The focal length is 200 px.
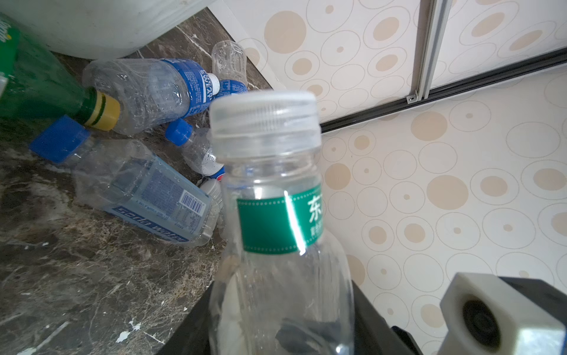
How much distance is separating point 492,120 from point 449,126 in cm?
10.6

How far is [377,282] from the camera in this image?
67.0cm

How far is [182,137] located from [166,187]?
7.5 centimetres

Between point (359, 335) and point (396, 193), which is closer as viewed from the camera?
point (359, 335)

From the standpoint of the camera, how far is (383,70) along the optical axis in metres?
0.610

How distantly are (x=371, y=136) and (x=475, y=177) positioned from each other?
1.088 ft

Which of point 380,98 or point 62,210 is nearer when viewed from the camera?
point 62,210

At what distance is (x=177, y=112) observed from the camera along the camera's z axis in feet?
0.753

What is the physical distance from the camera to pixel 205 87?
0.839 feet

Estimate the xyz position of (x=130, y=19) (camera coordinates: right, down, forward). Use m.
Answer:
(-0.121, -0.119, 0.160)

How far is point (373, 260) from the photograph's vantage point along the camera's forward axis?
0.688m

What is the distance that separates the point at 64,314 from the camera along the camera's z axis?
15.9 cm

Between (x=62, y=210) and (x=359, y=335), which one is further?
(x=62, y=210)

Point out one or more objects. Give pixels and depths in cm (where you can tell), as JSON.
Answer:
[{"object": "green bottle", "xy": [46, 89], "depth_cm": 13.7}, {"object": "Pocari Sweat bottle", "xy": [159, 89], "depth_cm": 20.1}, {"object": "soda water bottle", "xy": [144, 190]}]

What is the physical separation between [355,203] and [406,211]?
16.5 cm

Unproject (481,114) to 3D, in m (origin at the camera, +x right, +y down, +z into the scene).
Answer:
(0.642, -0.189, 0.632)

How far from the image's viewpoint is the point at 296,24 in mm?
471

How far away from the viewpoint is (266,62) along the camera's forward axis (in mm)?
567
